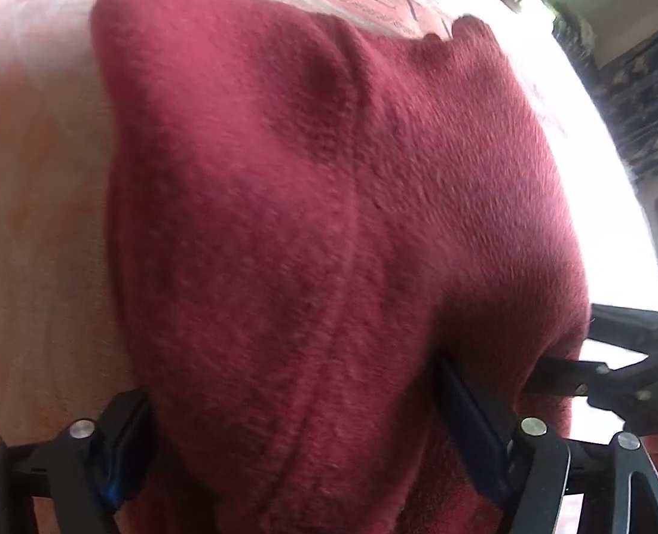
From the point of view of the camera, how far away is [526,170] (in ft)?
0.463

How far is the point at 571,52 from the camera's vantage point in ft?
4.952

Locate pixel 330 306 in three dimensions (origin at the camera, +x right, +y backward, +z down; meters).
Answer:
(0.000, -0.090, 0.010)

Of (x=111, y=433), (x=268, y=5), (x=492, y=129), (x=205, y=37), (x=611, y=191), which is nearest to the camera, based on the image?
(x=111, y=433)

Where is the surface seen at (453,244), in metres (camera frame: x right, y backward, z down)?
(0.041, -0.116, -0.007)

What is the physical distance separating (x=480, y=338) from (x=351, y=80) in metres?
0.099

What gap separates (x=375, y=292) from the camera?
0.328 ft

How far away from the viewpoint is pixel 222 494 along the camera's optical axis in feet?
0.254

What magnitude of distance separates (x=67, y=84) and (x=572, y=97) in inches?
30.67

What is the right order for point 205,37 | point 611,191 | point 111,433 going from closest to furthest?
1. point 111,433
2. point 205,37
3. point 611,191

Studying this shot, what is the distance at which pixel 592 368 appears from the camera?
0.417 ft

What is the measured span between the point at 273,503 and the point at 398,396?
0.153 feet

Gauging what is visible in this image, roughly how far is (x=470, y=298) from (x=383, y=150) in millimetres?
57

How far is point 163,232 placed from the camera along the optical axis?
0.075 meters

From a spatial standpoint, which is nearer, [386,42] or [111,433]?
[111,433]

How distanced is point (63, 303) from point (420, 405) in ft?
0.398

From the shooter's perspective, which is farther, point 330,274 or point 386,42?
point 386,42

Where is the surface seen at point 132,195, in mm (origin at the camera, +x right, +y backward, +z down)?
(-46, -76, -17)

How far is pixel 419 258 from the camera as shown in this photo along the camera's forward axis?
0.109 m

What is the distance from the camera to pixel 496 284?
120 millimetres

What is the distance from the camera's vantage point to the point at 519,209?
131 mm

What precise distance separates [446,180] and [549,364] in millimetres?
98

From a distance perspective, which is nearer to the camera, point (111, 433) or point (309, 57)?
point (111, 433)
